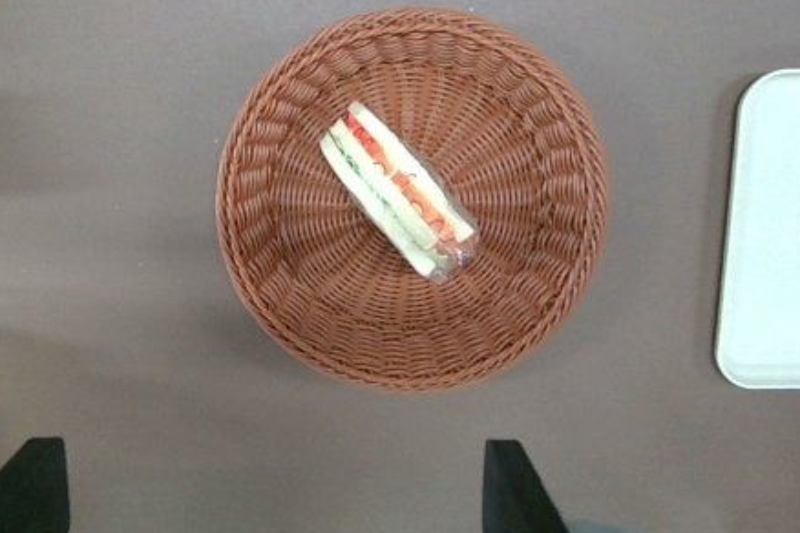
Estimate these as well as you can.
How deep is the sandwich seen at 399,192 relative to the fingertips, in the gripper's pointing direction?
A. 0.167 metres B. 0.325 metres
B.
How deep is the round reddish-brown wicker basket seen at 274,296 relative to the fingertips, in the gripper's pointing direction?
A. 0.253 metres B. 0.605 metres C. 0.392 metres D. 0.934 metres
C.
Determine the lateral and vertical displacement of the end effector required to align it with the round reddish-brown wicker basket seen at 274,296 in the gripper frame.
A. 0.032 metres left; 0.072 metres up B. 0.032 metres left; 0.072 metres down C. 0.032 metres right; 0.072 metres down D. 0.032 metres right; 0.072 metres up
B.
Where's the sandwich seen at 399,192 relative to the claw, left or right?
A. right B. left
A.
